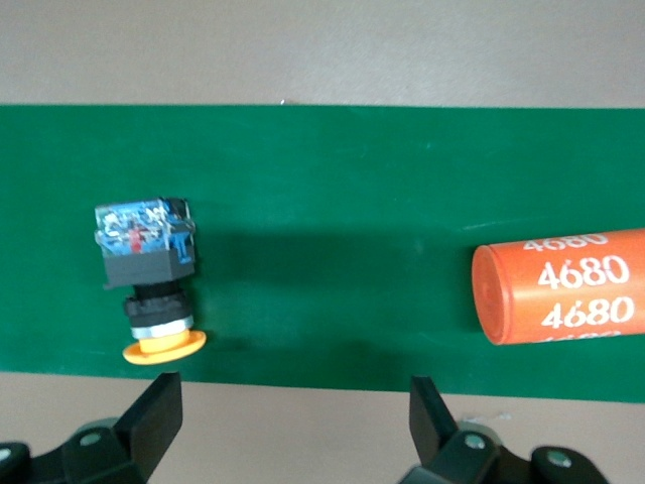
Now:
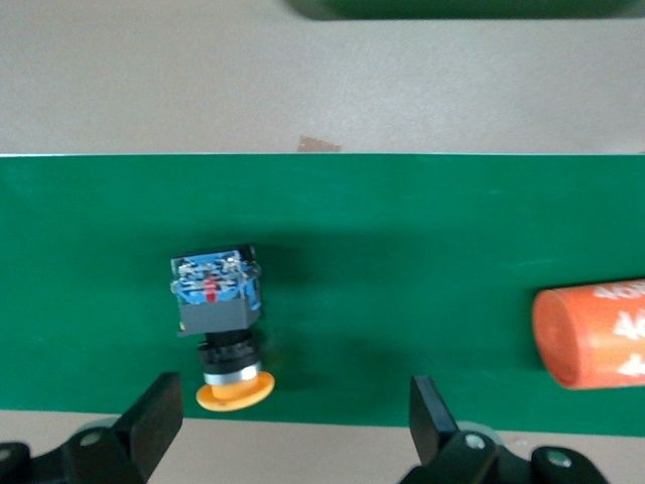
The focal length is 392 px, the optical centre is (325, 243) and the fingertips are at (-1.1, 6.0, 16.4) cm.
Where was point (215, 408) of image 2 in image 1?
[139, 362]
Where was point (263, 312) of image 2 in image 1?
[198, 269]
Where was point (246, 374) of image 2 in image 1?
[173, 328]
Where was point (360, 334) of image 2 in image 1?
[300, 293]
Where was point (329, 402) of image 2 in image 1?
[267, 363]
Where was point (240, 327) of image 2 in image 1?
[165, 279]
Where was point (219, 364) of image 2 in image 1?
[144, 317]
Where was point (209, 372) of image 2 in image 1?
[135, 325]
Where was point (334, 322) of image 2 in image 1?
[272, 281]
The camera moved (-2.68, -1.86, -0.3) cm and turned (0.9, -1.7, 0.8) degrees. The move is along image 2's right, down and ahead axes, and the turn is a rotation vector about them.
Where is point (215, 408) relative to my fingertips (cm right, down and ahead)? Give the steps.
Match in image 1: (139, 362)
Lens distortion: small
Corrected for the turn = (139, 362) rotated by (-0.9, 1.7, -0.8) degrees = (154, 370)
Parallax in x = 154 − 215 = -61 px
Pixels from centre = 154 − 325 = -171 px
Depth = (focal length × move right − pixels from centre × move ahead) / parallax = (392 × (-2.68) − (-171) × (-0.3)) / (-61) = (-1050.56 − 51.3) / (-61) = -1101.86 / (-61) = 18.1 cm
Right of the camera = (x − centre x) × depth / focal length = (215 − 325) × 18.1 / 392 = -5.1 cm
Down from the camera = (y − centre y) × depth / focal length = (408 − 243) × 18.1 / 392 = 7.6 cm
Offset = (right, down, depth) − fingertips = (-5.1, 7.6, 18.1) − (-1.1, 6.0, 16.4) = (-4.0, 1.6, 1.7) cm
Would closing now pinch that exact spot? no
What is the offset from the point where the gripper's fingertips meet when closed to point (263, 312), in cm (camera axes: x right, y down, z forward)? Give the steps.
Match in image 1: (198, 269)
Lens distortion: small
Corrected for the turn = (198, 269) rotated by (-0.9, 1.7, -0.8) degrees = (211, 277)
Parallax in x = 211 − 263 = -52 px
Pixels from centre = 211 − 325 = -114 px
Depth = (focal length × move right − pixels from centre × move ahead) / parallax = (392 × (-2.68) − (-114) × (-0.3)) / (-52) = (-1050.56 − 34.2) / (-52) = -1084.76 / (-52) = 20.9 cm
Right of the camera = (x − centre x) × depth / focal length = (263 − 325) × 20.9 / 392 = -3.3 cm
Down from the camera = (y − centre y) × depth / focal length = (312 − 243) × 20.9 / 392 = 3.7 cm
Offset = (right, down, depth) − fingertips = (-3.3, 3.7, 20.9) − (-1.1, 6.0, 16.4) = (-2.2, -2.3, 4.5) cm
Would closing now pinch that exact spot? no
